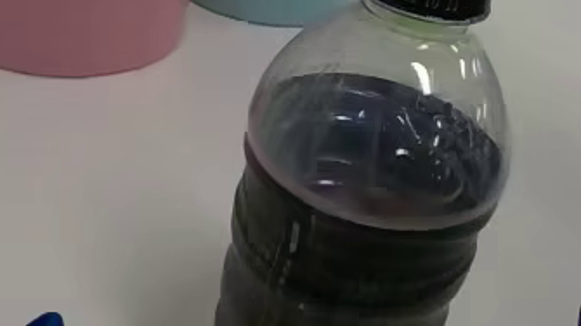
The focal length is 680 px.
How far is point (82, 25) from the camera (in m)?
0.377
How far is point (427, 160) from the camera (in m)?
0.153
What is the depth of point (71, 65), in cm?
38.9
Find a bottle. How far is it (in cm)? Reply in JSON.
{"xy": [361, 228], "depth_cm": 15.4}
